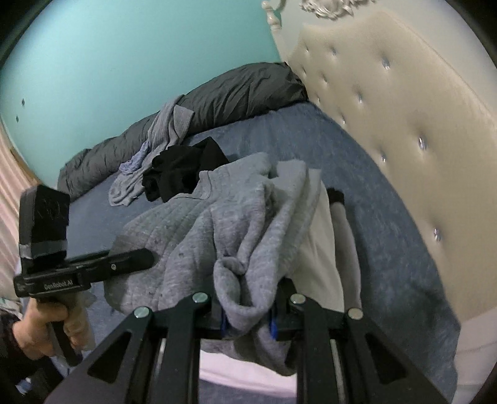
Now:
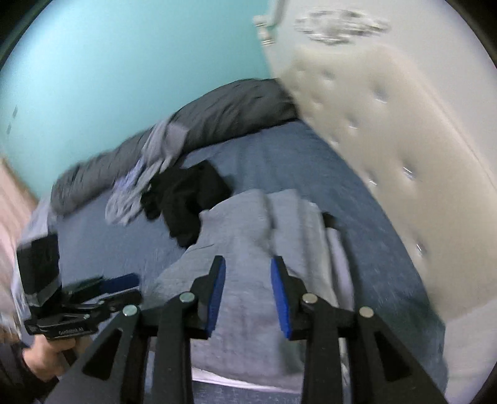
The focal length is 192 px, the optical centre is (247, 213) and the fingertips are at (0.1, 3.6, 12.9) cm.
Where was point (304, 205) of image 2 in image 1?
[306, 174]
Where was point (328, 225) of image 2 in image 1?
[334, 201]
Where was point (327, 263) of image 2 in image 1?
[332, 243]
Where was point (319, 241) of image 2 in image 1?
[324, 216]
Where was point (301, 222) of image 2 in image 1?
[302, 191]
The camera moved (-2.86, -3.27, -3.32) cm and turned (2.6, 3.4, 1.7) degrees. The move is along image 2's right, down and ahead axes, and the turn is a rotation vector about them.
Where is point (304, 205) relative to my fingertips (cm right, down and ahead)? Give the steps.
Match in image 1: (306, 174)
Lens distortion: too large to triangulate
Depth by eye ≈ 30.2 cm
Right of the camera ≈ 9.3 cm
Down from the camera ≈ -1.3 cm
Offset = (right, down, depth) − fingertips = (9.3, -1.3, 30.2) − (0.1, 3.6, 12.9) = (9.2, -4.9, 17.3) cm
Between the fingers? no
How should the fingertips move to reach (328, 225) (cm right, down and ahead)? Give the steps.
Match in image 1: (334, 201)
Lens distortion: too large to triangulate
Depth by eye ≈ 29.8 cm
Right of the camera ≈ 13.4 cm
Down from the camera ≈ 2.0 cm
Offset = (right, down, depth) − fingertips = (13.4, 2.0, 29.8) − (0.1, 3.6, 12.9) = (13.3, -1.6, 16.9) cm
Between the fingers? no
